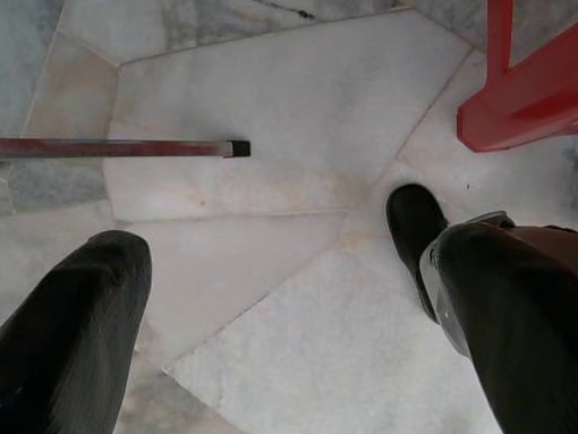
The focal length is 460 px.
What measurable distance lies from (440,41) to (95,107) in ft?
1.57

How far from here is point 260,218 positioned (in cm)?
64.5

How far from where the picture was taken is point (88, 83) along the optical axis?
2.153 feet

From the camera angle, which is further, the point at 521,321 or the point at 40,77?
the point at 40,77

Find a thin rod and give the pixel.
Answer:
(92, 147)

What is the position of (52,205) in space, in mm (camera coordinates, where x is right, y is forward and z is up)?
(-360, 683, 17)

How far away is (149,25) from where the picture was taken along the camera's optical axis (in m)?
0.64

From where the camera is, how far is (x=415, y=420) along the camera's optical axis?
64.5 cm

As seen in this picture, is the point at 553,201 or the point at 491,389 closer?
the point at 491,389

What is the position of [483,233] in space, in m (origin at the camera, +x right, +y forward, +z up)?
(0.039, 0.094, -0.003)

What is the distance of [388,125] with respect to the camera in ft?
2.00

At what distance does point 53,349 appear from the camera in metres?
0.06

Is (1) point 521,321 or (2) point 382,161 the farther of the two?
(2) point 382,161

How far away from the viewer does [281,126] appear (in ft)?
2.06

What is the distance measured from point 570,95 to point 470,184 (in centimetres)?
26.3

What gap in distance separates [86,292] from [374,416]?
0.66 m

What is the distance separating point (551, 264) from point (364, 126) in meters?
0.56

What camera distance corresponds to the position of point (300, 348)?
657mm
